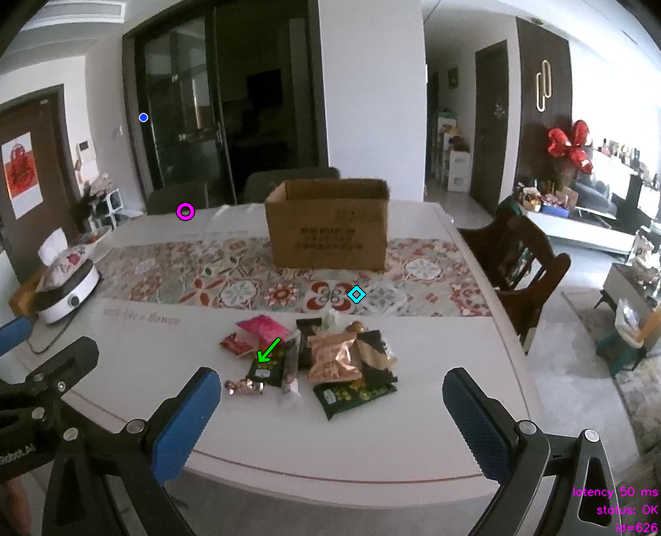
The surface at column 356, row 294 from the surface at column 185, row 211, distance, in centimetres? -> 90.3
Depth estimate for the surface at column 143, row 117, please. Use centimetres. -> 152.0
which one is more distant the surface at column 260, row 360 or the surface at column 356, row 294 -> surface at column 356, row 294
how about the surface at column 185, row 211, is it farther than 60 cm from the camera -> Yes.
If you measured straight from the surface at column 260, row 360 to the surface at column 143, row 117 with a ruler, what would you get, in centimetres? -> 225.8
